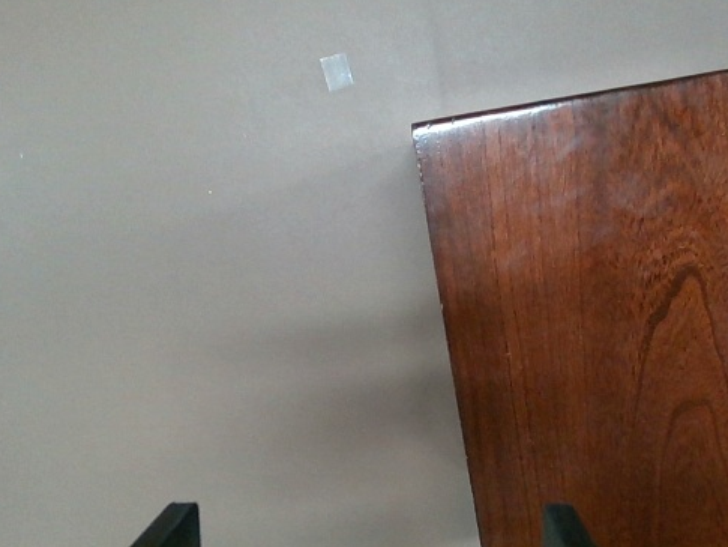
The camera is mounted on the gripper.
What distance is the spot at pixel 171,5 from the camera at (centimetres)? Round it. 56 centimetres
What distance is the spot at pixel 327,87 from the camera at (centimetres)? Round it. 56 centimetres
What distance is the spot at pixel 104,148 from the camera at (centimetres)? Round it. 58 centimetres
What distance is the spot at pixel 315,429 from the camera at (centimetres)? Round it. 61 centimetres
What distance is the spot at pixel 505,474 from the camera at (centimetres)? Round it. 38 centimetres
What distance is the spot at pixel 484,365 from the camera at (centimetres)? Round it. 37 centimetres
